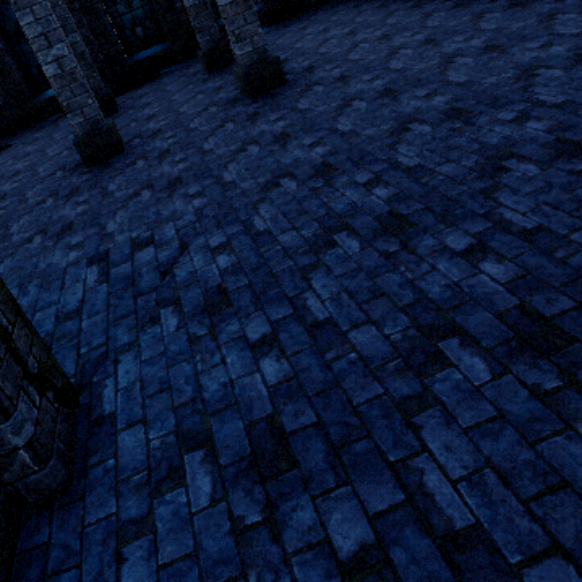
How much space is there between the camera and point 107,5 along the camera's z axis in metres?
13.9

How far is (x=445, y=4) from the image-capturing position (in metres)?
9.94

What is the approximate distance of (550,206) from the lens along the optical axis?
3713mm

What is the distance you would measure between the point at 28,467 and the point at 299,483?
1418 millimetres

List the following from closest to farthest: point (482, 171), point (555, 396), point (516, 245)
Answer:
point (555, 396), point (516, 245), point (482, 171)

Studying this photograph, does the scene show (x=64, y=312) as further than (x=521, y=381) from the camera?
Yes

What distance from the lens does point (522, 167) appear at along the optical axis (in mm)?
4223

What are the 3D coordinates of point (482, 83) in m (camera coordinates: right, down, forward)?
(2.13, -2.37, 5.94)

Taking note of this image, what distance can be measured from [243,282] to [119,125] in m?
7.93

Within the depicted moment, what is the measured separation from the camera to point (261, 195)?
5.28 meters

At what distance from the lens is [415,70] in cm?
709

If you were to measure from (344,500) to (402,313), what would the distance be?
4.05 ft

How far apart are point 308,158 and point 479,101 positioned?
1854mm

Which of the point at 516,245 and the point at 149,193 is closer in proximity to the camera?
the point at 516,245

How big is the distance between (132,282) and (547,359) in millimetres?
3329

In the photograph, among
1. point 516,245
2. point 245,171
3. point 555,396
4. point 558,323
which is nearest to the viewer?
point 555,396

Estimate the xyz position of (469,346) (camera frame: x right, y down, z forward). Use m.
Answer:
(0.92, 0.27, 2.92)

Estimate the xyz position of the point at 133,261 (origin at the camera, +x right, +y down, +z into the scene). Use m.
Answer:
(-1.57, -0.30, 4.98)

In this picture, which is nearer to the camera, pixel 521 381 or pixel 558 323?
pixel 521 381

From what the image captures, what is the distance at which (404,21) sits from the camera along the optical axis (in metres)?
9.79

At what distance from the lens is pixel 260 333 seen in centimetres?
350

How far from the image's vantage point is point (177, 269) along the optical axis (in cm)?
453

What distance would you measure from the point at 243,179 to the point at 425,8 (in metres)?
6.91
